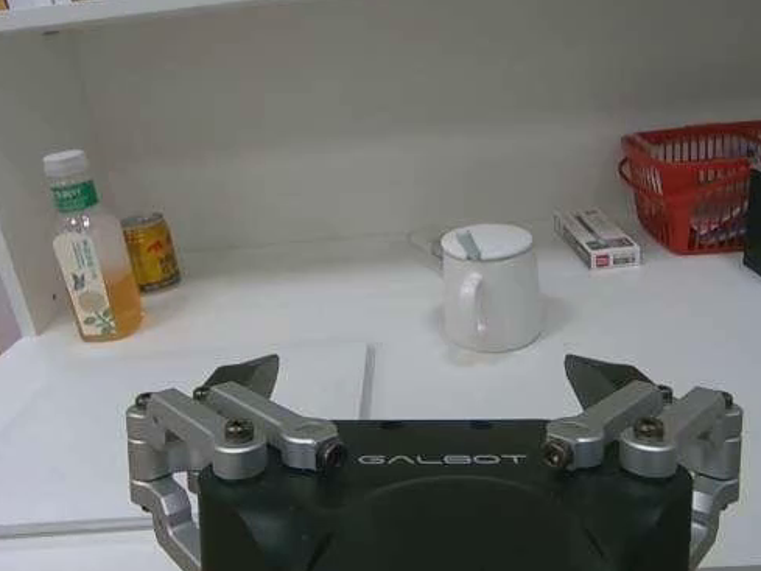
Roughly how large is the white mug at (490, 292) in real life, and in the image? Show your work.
Physical span ≈ 11.8 cm
Opposite edges: (486, 225), (495, 352)
Apparent span = √((495 − 486)² + (352 − 225)²) = 127 px
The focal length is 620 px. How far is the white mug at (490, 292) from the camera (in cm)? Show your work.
Depth = focal length × physical span / apparent span = 620 × 11.8 / 127 = 57.6 cm
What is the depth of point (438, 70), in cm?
81.0
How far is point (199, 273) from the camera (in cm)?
82.4
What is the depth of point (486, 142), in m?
0.840
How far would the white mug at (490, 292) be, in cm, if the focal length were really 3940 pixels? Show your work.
Depth = focal length × physical span / apparent span = 3940 × 11.8 / 127 = 366.1 cm
